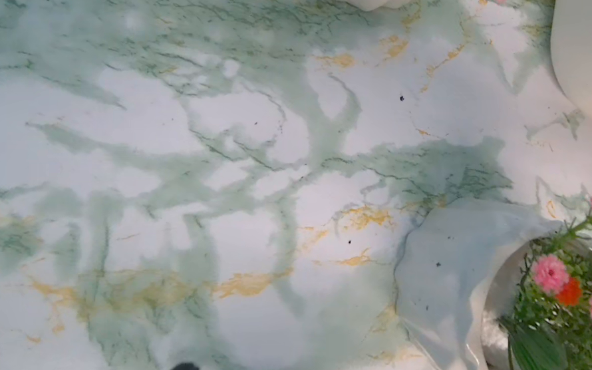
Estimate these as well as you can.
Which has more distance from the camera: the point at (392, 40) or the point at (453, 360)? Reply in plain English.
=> The more distant is the point at (392, 40).
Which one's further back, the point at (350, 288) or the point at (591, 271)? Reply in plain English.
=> The point at (350, 288) sits farther back.
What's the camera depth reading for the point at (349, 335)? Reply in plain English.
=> Looks like 10.0 inches.
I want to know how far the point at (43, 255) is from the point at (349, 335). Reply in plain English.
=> Somewhere around 5.7 inches.
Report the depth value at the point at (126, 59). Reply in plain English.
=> It's about 9.0 inches away.
